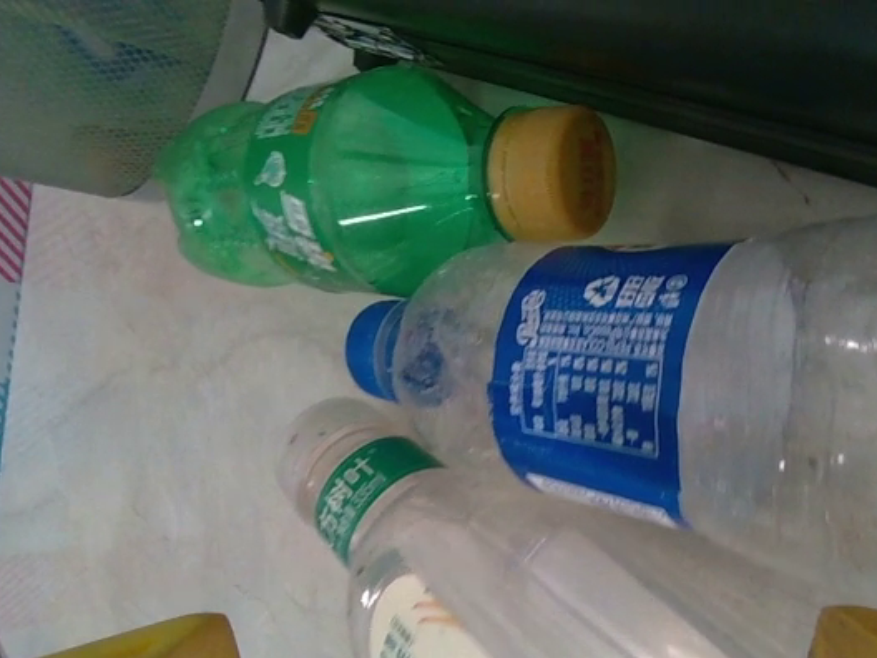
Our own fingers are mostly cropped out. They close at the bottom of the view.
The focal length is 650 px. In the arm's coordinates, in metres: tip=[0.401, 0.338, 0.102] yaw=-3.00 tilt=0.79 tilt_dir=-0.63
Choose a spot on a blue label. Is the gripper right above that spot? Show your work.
Blue label: at (583, 389)
Spot straight below the gripper: (643, 593)
Error right in the image ≈ -0.005 m
Error up in the image ≈ 0.039 m
Image right, in the arm's axes = (cos(yaw), sin(yaw)) = (cos(-3.00), sin(-3.00)) = (-0.990, -0.141)
Image up, in the arm's axes = (-sin(yaw), cos(yaw)) = (0.141, -0.990)
Move = error right · image right + error up · image up = -0.005 · (-0.990, -0.141) + 0.039 · (0.141, -0.990) = (0.010, -0.038) m
Goal = tip + move = (0.401, 0.338) + (0.010, -0.038) = (0.411, 0.300) m
Length of the move = √(0.010² + (-0.038)²) = 0.039 m
Lined up (within 0.02 m)? 0.039 ≥ 0.02, so no
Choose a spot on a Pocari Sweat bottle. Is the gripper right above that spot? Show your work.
Pocari Sweat bottle: at (816, 397)
Spot straight below the gripper: (643, 593)
Error right in the image ≈ 0.033 m
Error up in the image ≈ 0.036 m
Image right, in the arm's axes = (cos(yaw), sin(yaw)) = (cos(-3.00), sin(-3.00)) = (-0.990, -0.141)
Image up, in the arm's axes = (-sin(yaw), cos(yaw)) = (0.141, -0.990)
Move = error right · image right + error up · image up = 0.033 · (-0.990, -0.141) + 0.036 · (0.141, -0.990) = (-0.028, -0.040) m
Goal = tip + move = (0.401, 0.338) + (-0.028, -0.040) = (0.373, 0.298) m
Length of the move = √((-0.028)² + (-0.040)²) = 0.049 m
Lined up (within 0.02 m)? 0.049 ≥ 0.02, so no
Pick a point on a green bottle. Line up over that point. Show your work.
Green bottle: at (351, 183)
Spot straight below the gripper: (643, 593)
Error right in the image ≈ -0.072 m
Error up in the image ≈ 0.095 m
Image right, in the arm's axes = (cos(yaw), sin(yaw)) = (cos(-3.00), sin(-3.00)) = (-0.990, -0.141)
Image up, in the arm's axes = (-sin(yaw), cos(yaw)) = (0.141, -0.990)
Move = error right · image right + error up · image up = -0.072 · (-0.990, -0.141) + 0.095 · (0.141, -0.990) = (0.085, -0.084) m
Goal = tip + move = (0.401, 0.338) + (0.085, -0.084) = (0.486, 0.254) m
Length of the move = √(0.085² + (-0.084)²) = 0.120 m
Lined up to begin with (within 0.02 m)? 0.120 ≥ 0.02, so no
